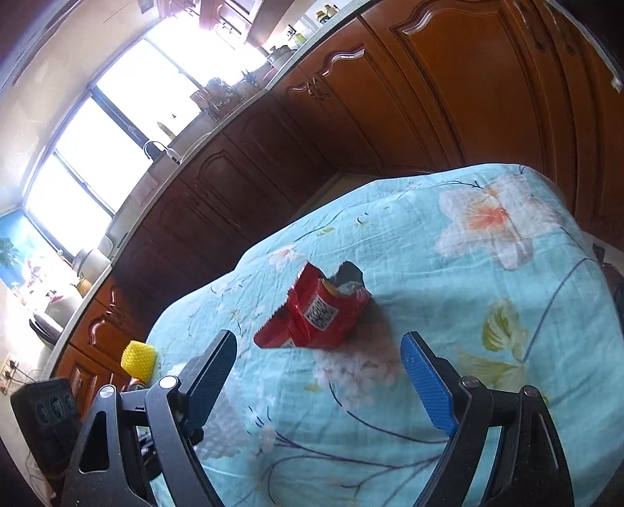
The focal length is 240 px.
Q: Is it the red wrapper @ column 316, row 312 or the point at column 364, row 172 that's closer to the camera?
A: The red wrapper @ column 316, row 312 is nearer.
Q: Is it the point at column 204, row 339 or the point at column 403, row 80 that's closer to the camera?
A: The point at column 204, row 339 is nearer.
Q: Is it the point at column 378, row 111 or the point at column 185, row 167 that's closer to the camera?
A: The point at column 378, row 111 is nearer.
